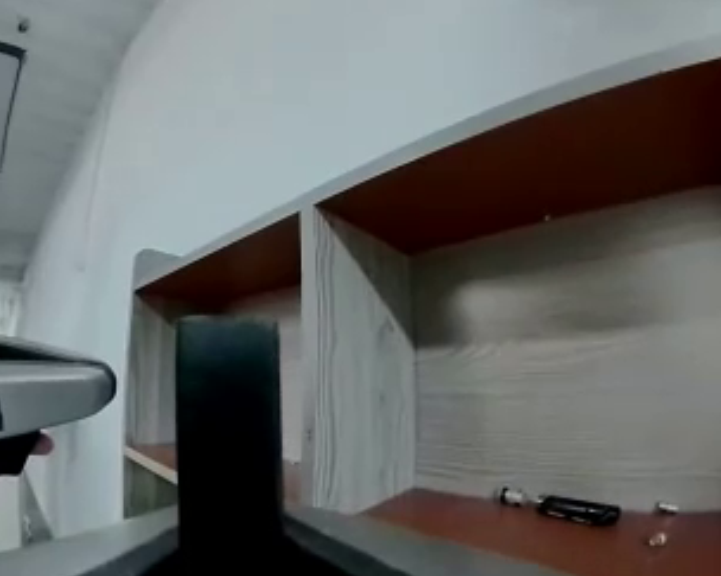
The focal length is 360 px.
point <568, 328> z distance from camera: 0.275 m
point <264, 288> z distance from camera: 0.458 m
point <124, 250> z distance from camera: 0.901 m
point <494, 491> z distance from camera: 0.272 m
